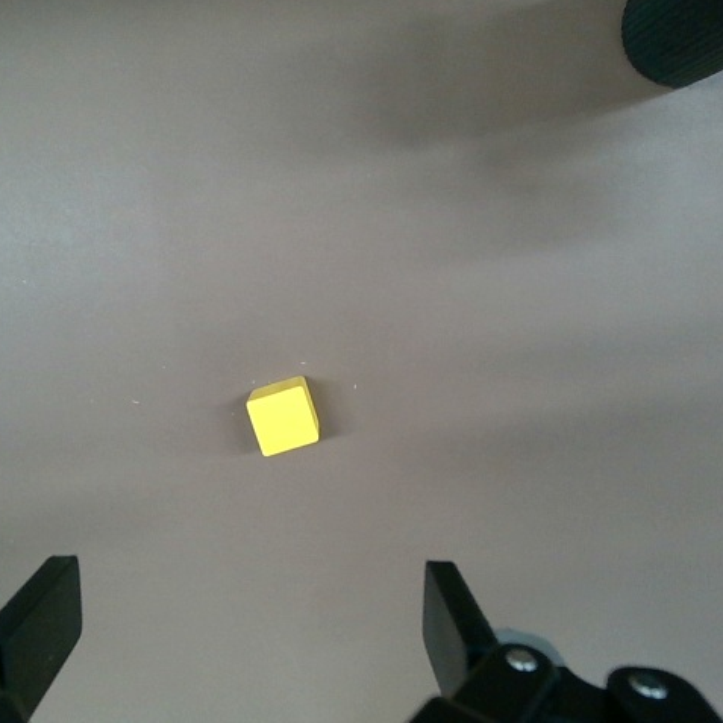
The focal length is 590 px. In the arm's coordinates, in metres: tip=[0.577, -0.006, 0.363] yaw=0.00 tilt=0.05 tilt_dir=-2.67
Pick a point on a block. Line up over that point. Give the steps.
Block: at (284, 416)
Going straight down, the gripper lands at: (296, 373)
Error right in the picture ≈ -0.009 m
Error up in the picture ≈ -0.027 m
Picture right, in the arm's axes = (cos(yaw), sin(yaw)) = (cos(0.00), sin(0.00)) = (1.000, 0.000)
Picture up, in the arm's axes = (-sin(yaw), cos(yaw)) = (0.000, 1.000)
Move = error right · picture right + error up · picture up = -0.009 · (1.000, 0.000) + (-0.027) · (0.000, 1.000) = (-0.009, -0.027) m
Target = tip + move = (0.577, -0.006) + (-0.009, -0.027) = (0.568, -0.033) m
Distance to move = √((-0.009)² + (-0.027)²) = 0.028 m
Lined up to begin with (within 0.02 m)? 0.028 ≥ 0.02, so no
